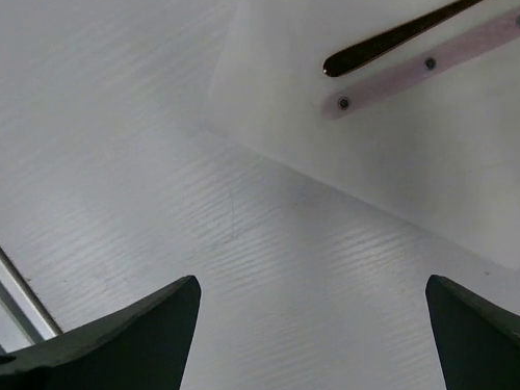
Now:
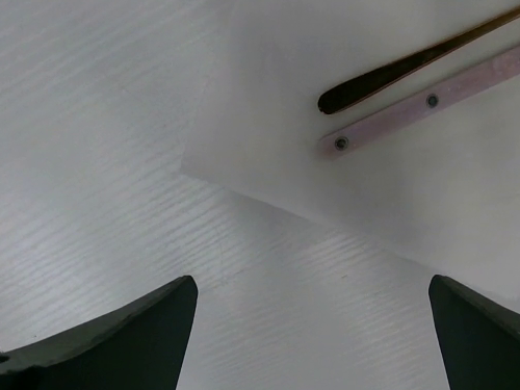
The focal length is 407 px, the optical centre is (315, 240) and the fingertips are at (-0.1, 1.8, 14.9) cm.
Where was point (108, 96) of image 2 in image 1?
[138, 59]
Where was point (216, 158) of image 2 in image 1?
[231, 117]
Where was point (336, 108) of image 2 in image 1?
[340, 71]
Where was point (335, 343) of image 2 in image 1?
[338, 305]
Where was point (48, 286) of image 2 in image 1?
[78, 233]
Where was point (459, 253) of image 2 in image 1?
[459, 218]
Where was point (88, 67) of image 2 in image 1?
[123, 33]
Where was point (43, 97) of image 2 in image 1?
[83, 60]
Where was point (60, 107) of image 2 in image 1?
[97, 69]
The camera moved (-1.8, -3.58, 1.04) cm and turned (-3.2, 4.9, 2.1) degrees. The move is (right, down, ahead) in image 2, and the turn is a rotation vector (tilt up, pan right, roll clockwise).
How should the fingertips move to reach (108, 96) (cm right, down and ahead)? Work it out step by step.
In image 1: (138, 59)
Lens distortion: small
Without the rotation = (138, 59) rotated by (3.2, -4.9, -2.1) degrees = (82, 30)
Shift in y = 30 - 96 = -66 px
Pixels from centre = 30 - 240 = -210 px
Depth = (focal length * move down - pixels from centre * move ahead) / shift = (407 * (-3.58) - (-210) * 1.04) / (-66) = (-1457.06 - (-218.4)) / (-66) = -1238.66 / (-66) = 18.8 cm
Right of the camera = (x - centre x) * depth / focal length = (108 - 315) * 18.8 / 407 = -9.6 cm
Down from the camera = (y - centre y) * depth / focal length = (96 - 240) * 18.8 / 407 = -6.7 cm
From the fingertips = (right, down, depth) - fingertips = (-9.6, -6.7, 18.8) - (-0.1, 1.8, 14.9) = (-9.5, -8.5, 3.9) cm
Would the fingertips close on that exact spot? no
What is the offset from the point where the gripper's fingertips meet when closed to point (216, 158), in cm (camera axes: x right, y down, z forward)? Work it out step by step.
In image 1: (231, 117)
Lens distortion: small
Without the rotation = (231, 117) rotated by (3.2, -4.9, -2.1) degrees = (187, 93)
Shift in y = 93 - 158 = -65 px
Pixels from centre = 93 - 240 = -147 px
Depth = (focal length * move down - pixels from centre * move ahead) / shift = (407 * (-3.58) - (-147) * 1.04) / (-65) = (-1457.06 - (-152.88)) / (-65) = -1304.18 / (-65) = 20.1 cm
Right of the camera = (x - centre x) * depth / focal length = (216 - 315) * 20.1 / 407 = -4.9 cm
Down from the camera = (y - centre y) * depth / focal length = (158 - 240) * 20.1 / 407 = -4.0 cm
From the fingertips = (right, down, depth) - fingertips = (-4.9, -4.0, 20.1) - (-0.1, 1.8, 14.9) = (-4.8, -5.8, 5.2) cm
Would the fingertips close on that exact spot? no
